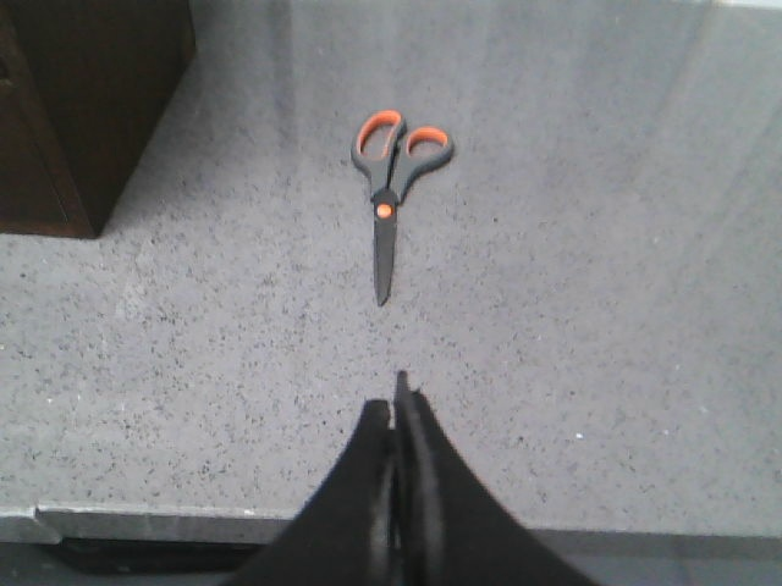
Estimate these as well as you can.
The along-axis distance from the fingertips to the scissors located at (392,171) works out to 0.352 meters.
